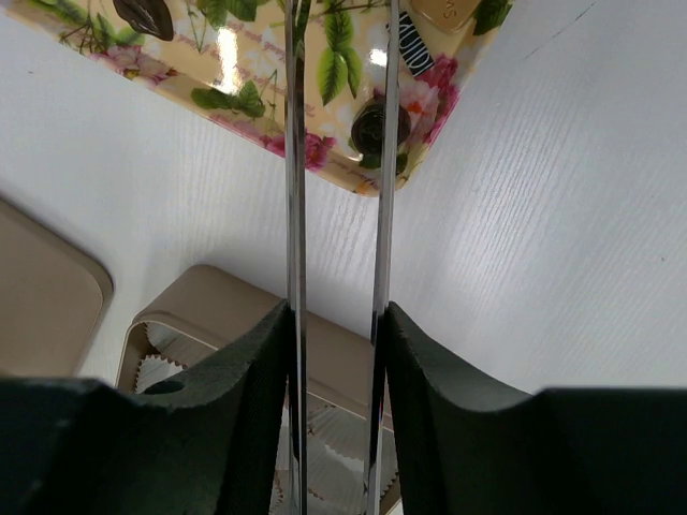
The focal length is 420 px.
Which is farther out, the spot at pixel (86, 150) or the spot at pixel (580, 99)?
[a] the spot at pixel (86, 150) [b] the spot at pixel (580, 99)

a

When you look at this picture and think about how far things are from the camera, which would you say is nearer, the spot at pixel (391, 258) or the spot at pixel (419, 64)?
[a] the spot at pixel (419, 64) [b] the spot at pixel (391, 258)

a

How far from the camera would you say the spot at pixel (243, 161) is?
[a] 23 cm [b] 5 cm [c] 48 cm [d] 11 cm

a

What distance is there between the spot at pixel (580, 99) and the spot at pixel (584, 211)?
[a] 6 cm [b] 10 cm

a

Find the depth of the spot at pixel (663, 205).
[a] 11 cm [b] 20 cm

b

